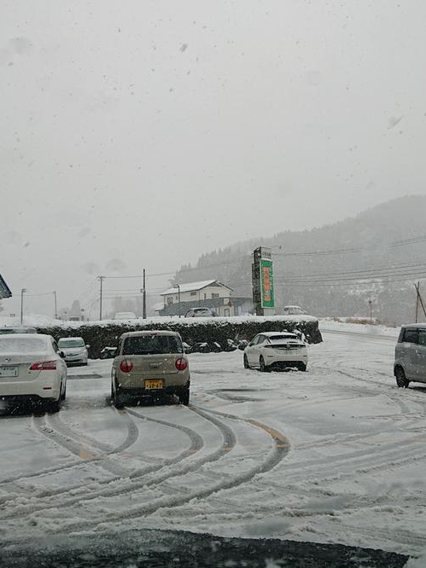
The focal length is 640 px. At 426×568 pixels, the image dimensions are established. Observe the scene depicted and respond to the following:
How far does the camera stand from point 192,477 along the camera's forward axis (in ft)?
22.0

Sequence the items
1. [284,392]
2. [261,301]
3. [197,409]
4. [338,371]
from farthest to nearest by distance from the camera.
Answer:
[261,301] > [338,371] > [284,392] > [197,409]

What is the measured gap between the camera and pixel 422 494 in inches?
227

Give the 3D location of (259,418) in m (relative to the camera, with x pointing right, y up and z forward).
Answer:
(0.80, -2.31, 11.12)

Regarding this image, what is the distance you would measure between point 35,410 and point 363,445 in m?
7.23

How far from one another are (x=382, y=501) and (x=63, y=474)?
3.39 meters

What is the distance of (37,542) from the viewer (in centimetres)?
451

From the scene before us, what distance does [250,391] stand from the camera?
1583 cm

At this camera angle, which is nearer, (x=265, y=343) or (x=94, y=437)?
(x=94, y=437)

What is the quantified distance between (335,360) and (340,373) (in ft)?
21.1

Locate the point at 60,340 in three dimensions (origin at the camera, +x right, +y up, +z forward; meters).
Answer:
(-7.17, -2.66, 30.73)

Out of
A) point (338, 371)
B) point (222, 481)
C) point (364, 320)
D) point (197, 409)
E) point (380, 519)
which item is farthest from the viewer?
point (364, 320)

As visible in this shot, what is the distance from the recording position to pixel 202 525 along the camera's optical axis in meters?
4.89

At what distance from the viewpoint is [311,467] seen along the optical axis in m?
7.05

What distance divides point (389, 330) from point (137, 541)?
50.0 m

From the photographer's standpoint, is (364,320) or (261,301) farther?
(364,320)

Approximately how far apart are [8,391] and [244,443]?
528cm

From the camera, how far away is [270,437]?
9058 millimetres

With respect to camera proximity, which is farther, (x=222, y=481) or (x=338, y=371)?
(x=338, y=371)

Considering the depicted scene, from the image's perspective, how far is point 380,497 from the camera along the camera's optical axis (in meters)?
5.68

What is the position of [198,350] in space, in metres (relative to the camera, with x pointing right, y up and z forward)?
(-0.79, -3.77, 36.43)

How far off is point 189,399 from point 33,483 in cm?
771

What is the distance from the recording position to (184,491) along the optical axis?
19.9 feet
